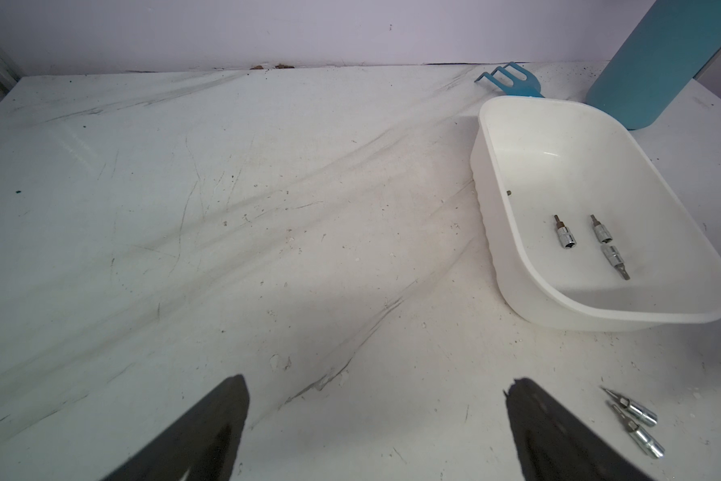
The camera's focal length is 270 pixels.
> is the box near (587, 319) left of the jaws
1. No
2. Yes
1
